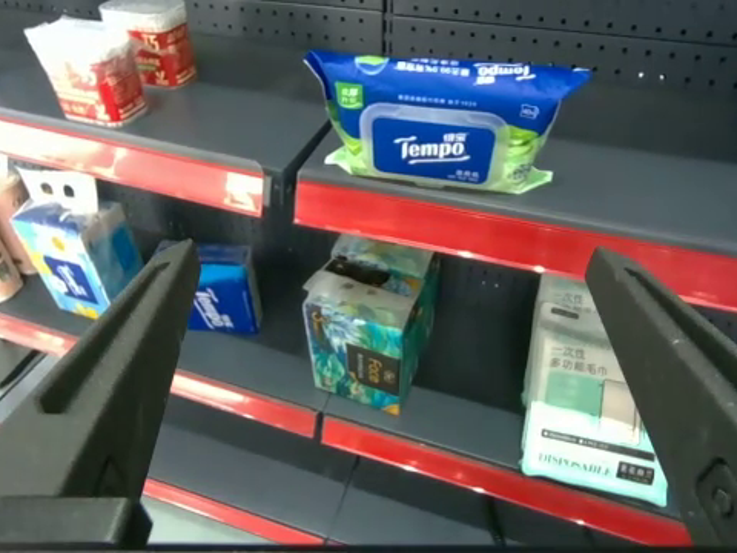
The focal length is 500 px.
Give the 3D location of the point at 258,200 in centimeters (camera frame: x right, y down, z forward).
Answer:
(-9.5, -6.6, 43.7)

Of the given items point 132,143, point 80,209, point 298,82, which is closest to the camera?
point 132,143

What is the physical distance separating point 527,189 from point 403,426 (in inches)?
14.75

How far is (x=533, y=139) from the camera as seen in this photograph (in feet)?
1.215

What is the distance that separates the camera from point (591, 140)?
18.98 inches

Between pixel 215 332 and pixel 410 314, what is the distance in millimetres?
344

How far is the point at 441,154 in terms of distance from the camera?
0.389 metres

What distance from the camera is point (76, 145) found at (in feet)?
1.603

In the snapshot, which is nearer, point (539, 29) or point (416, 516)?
point (539, 29)

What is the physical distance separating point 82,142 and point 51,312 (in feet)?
1.460

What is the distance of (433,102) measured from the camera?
362 mm

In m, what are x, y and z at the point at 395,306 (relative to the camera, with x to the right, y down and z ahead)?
(0.032, 0.035, 0.581)

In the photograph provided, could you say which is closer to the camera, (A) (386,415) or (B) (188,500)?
(A) (386,415)

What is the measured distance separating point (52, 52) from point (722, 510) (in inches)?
22.32

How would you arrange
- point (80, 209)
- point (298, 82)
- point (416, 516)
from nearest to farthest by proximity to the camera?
point (298, 82) < point (80, 209) < point (416, 516)

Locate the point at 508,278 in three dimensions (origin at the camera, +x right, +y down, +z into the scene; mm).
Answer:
(221, 4, 793)

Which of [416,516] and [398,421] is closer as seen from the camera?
[398,421]

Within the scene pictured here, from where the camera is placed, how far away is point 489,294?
2.686 feet

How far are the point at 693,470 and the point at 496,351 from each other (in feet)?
2.274

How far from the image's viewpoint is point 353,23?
618mm

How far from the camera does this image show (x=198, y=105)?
0.520 m

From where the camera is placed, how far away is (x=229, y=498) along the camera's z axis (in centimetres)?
90.9

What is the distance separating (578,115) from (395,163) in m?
0.238
